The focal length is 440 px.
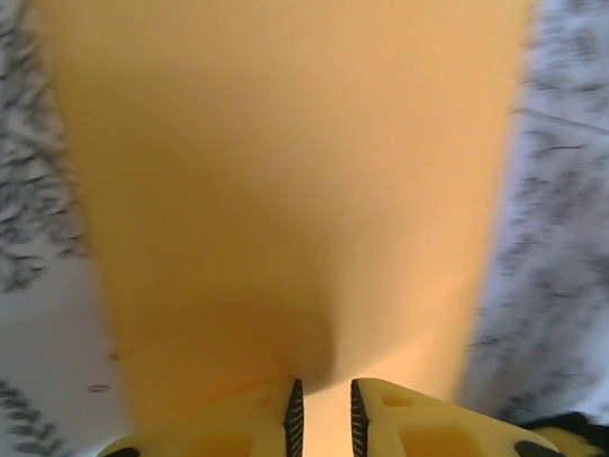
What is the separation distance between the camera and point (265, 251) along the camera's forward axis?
0.312ft

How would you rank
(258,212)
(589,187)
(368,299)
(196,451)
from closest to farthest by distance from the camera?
1. (196,451)
2. (258,212)
3. (368,299)
4. (589,187)

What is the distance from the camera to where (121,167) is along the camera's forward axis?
0.077 metres

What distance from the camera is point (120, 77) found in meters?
0.073

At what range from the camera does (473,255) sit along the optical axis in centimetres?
13.3

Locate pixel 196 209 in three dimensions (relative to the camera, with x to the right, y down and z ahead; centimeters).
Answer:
(-2.1, -0.4, 8.6)

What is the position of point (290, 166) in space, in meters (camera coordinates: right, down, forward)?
(-0.003, -0.013, 0.092)

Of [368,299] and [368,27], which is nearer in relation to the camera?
[368,27]

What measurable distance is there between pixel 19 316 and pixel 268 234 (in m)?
0.047

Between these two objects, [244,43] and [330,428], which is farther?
[330,428]

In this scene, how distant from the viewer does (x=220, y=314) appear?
0.094 meters

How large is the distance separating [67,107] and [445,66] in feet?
0.268

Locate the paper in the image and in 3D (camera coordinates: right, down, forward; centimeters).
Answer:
(281, 167), at (-0.5, -1.3, 9.2)

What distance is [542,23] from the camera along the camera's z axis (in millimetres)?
121

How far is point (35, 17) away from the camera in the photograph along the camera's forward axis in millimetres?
66

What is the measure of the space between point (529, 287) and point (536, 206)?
0.031m

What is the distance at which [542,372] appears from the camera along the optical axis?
17.9 cm

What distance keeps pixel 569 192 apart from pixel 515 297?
4.2 cm
